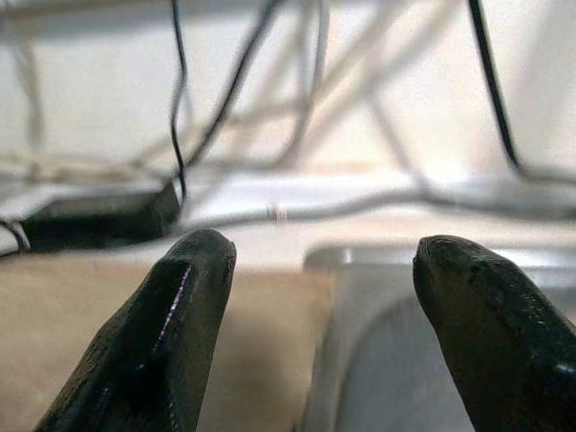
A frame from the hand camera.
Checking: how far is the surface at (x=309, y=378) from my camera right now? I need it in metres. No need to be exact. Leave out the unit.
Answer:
0.18
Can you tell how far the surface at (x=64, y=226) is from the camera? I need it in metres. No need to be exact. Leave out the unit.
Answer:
0.35
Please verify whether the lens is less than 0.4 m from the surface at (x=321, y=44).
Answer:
yes
